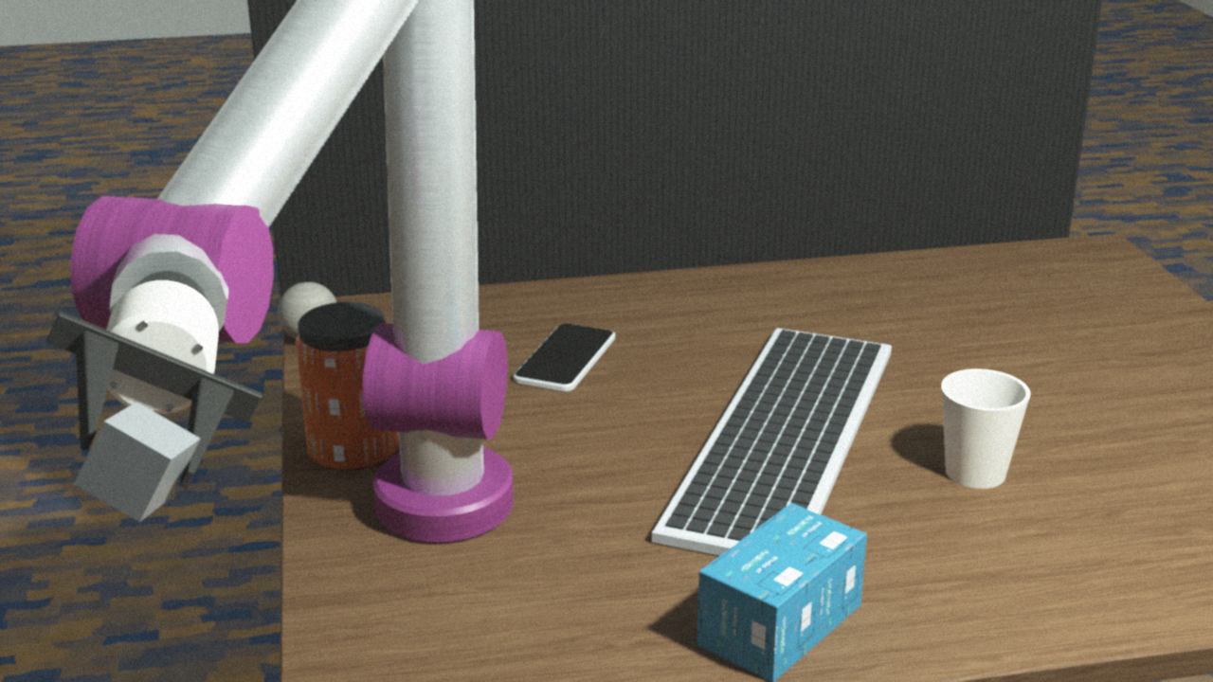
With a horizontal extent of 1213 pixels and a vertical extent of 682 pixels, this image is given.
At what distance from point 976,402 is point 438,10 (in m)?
0.633

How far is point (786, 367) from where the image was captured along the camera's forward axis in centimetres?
159.6

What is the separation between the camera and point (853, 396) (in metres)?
1.537

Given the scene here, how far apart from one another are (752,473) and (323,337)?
41.6cm

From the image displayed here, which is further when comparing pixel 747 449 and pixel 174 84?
pixel 174 84

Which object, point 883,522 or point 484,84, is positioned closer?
point 883,522

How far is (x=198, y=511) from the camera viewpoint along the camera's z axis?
2747 mm

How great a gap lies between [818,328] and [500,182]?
1.556 feet

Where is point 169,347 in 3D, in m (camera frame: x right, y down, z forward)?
(-0.256, 0.004, 0.885)

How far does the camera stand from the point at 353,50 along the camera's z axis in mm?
1101

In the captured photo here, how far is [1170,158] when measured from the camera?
4.417 metres

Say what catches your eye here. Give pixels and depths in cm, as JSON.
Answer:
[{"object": "cup", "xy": [981, 429], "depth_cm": 137.3}, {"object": "keyboard", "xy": [775, 439], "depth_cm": 146.1}]

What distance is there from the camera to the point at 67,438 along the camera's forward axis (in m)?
2.987

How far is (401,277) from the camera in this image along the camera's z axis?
1.267 metres

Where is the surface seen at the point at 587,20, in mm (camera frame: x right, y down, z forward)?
(-24, -396, 1864)

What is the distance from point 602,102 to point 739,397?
0.536 m

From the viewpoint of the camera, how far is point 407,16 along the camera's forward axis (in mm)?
1158

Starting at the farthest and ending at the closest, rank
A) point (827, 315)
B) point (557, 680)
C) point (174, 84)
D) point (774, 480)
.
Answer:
point (174, 84) > point (827, 315) > point (774, 480) > point (557, 680)
